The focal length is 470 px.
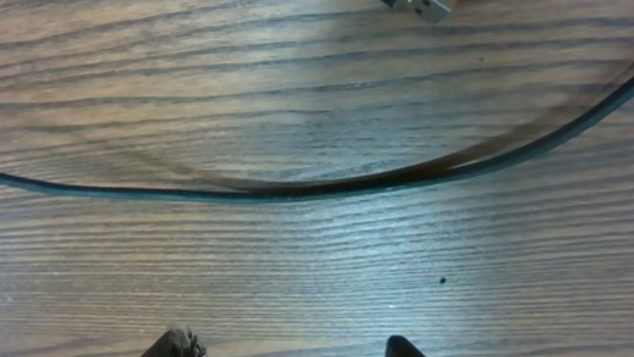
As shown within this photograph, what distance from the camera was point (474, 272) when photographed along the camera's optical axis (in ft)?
0.583

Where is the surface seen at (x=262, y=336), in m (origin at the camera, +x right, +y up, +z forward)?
(-0.026, -0.074, 0.217)

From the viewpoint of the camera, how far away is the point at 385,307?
0.195 m

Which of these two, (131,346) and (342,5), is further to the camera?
(131,346)

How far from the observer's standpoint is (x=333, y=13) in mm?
136

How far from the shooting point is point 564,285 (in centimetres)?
17.4

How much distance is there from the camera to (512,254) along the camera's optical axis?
0.170 meters

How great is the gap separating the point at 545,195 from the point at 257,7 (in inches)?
4.31

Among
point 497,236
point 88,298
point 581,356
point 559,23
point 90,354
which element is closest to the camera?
point 559,23

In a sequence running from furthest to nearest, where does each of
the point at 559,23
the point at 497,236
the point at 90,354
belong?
the point at 90,354 > the point at 497,236 > the point at 559,23

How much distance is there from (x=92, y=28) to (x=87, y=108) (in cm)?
3.1

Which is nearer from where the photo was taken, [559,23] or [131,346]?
[559,23]

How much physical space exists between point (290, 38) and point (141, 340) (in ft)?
0.582

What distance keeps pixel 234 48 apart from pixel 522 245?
12.0 centimetres

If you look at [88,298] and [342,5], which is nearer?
[342,5]

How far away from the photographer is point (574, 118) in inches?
5.57

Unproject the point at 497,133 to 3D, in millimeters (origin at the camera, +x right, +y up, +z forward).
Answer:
(56, 14, 147)

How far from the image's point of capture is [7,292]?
233 mm

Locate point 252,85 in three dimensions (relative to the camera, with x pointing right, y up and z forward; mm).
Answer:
(-21, 30, 151)

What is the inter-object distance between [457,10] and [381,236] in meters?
0.083

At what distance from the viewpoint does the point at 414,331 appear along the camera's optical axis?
0.200 meters

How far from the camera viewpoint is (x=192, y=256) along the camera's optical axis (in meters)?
0.197

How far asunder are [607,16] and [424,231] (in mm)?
85
